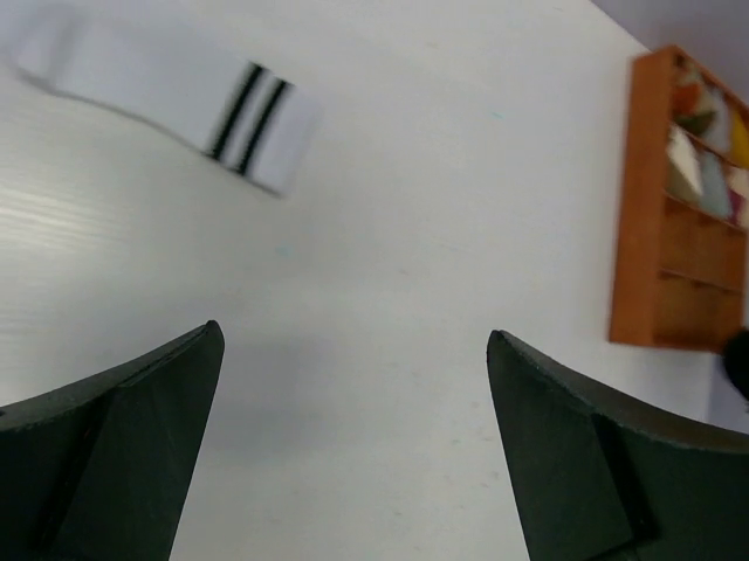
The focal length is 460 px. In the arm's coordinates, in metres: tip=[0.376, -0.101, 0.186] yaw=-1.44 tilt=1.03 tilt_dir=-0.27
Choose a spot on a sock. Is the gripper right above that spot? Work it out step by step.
Sock: at (170, 78)
Where the gripper would land: (216, 314)
Error right in the image ~ -0.034 m
Error up in the image ~ 0.141 m
Image right, in the arm's axes = (cos(yaw), sin(yaw)) = (cos(-1.44), sin(-1.44)) = (0.130, -0.991)
Image up, in the arm's axes = (-sin(yaw), cos(yaw)) = (0.991, 0.130)
Move = error right * image right + error up * image up = -0.034 * (0.130, -0.991) + 0.141 * (0.991, 0.130) = (0.135, 0.052) m
Target = tip + move = (0.376, -0.101) + (0.135, 0.052) = (0.511, -0.049) m
Distance to move = sqrt(0.135**2 + 0.052**2) = 0.145 m
Lined up (within 0.02 m)? 0.145 >= 0.02, so no
